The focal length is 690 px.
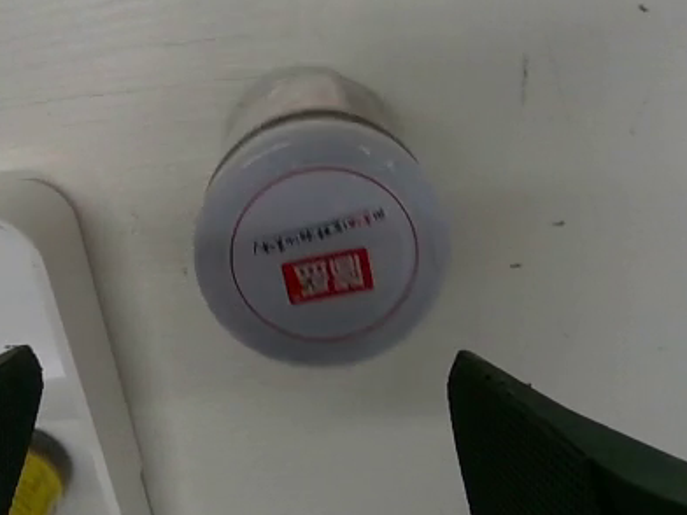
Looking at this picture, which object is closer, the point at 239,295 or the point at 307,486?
the point at 239,295

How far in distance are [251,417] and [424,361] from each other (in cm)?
7.7

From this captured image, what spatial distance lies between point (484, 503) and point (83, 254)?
0.181m

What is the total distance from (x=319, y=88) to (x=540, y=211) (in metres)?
0.101

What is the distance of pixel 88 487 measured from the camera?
294mm

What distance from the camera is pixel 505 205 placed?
0.860 feet

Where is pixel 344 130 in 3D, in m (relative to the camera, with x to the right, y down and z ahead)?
(0.000, -0.028, 0.154)

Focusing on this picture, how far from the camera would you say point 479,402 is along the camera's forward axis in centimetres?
13.0

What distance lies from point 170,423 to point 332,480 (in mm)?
77

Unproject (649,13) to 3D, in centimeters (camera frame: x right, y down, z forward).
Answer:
(10.0, -8.0, 24.0)

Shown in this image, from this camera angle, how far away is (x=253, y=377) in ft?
0.928

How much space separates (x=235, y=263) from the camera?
0.533ft

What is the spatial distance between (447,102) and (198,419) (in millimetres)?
164

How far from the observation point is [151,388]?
0.923ft

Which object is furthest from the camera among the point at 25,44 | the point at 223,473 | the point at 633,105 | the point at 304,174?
the point at 223,473

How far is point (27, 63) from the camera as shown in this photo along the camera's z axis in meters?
0.229

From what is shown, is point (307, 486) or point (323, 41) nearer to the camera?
point (323, 41)

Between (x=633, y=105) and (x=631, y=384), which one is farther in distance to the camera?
(x=631, y=384)

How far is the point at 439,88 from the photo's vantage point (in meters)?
0.244

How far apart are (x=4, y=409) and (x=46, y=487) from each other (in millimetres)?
169

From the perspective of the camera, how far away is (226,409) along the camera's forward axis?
0.288 m

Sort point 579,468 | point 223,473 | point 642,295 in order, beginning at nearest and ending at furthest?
point 579,468 → point 642,295 → point 223,473

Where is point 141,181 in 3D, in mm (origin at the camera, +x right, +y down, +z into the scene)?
(-74, -28, 248)
